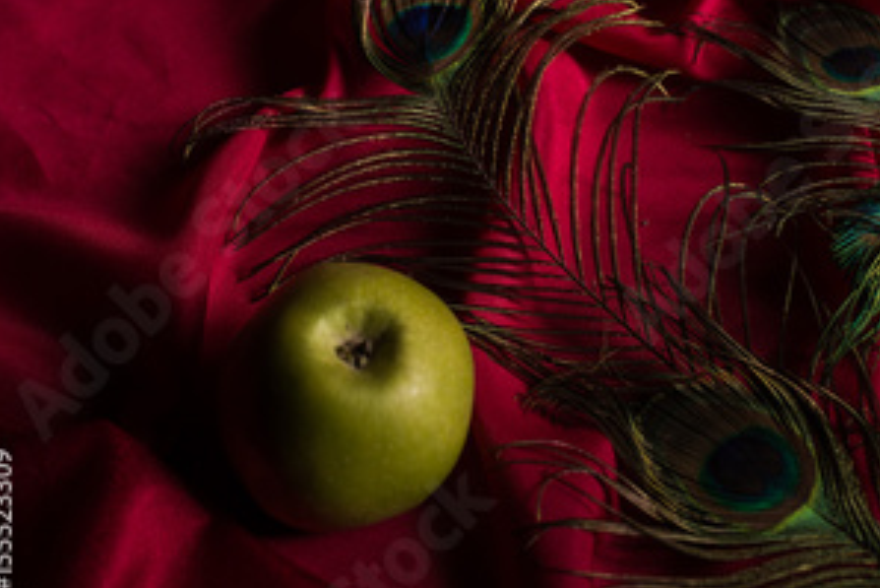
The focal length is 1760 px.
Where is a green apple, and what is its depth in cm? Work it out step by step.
Location: (346, 397)
Opposite edges: (276, 518), (411, 279)
Apparent span = √((411 - 276)² + (518 - 279)²) = 274 px
Real span ≈ 7.4 cm
Distance = focal length · real span / apparent span = 1760 · 7.4 / 274 = 47.5 cm
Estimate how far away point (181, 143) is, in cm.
56.6
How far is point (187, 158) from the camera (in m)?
0.558
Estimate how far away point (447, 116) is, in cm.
56.0
